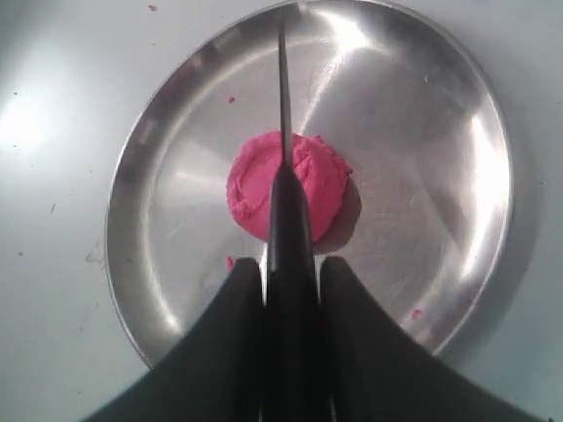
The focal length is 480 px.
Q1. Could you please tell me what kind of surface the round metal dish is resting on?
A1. A smooth, pale surface

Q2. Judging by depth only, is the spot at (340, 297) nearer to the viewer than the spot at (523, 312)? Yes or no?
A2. yes

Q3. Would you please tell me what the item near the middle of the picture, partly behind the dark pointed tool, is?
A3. It is a soft-looking pink lump that resembles modelling dough.

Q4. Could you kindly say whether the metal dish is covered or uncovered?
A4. Uncovered

